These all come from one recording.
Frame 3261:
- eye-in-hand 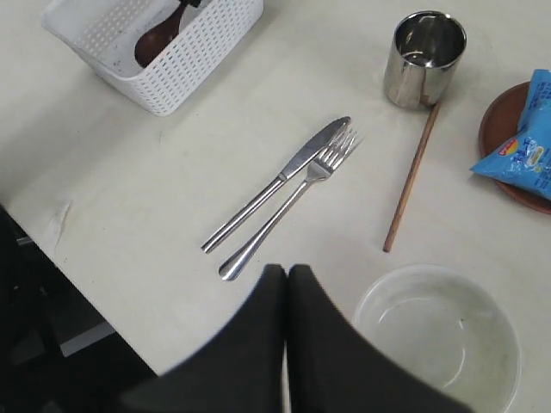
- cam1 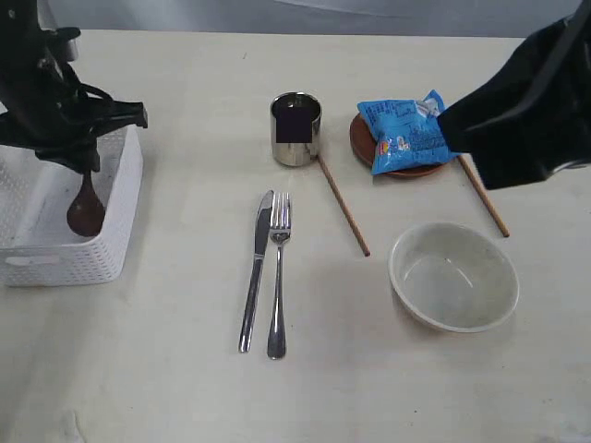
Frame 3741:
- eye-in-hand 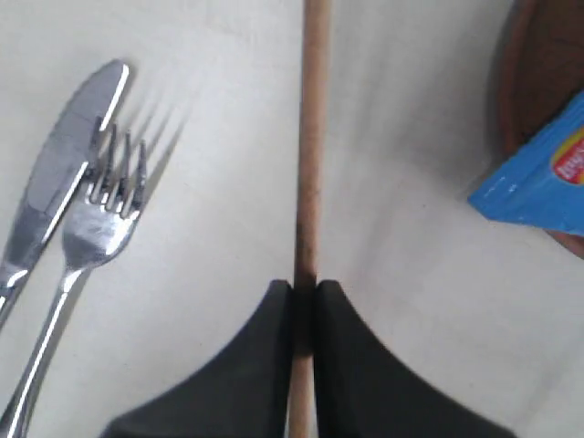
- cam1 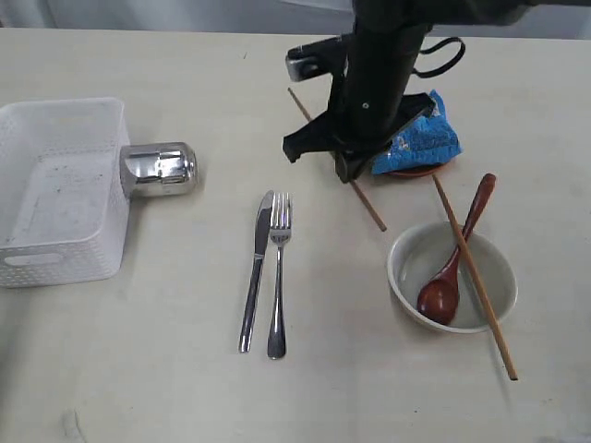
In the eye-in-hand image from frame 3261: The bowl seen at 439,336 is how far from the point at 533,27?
roughly 362 mm

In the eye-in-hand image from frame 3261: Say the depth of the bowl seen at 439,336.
Close to 374 mm.

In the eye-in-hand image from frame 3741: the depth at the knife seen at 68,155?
About 175 mm.

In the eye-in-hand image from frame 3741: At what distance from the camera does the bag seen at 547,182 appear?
The camera is 142 mm from the bag seen at 547,182.

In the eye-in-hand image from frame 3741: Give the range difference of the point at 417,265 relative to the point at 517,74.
Depth difference is 39 mm.

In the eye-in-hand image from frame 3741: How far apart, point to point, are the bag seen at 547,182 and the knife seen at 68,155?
About 170 mm apart.

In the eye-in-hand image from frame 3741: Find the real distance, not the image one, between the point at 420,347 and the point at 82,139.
Roughly 162 mm in a straight line.

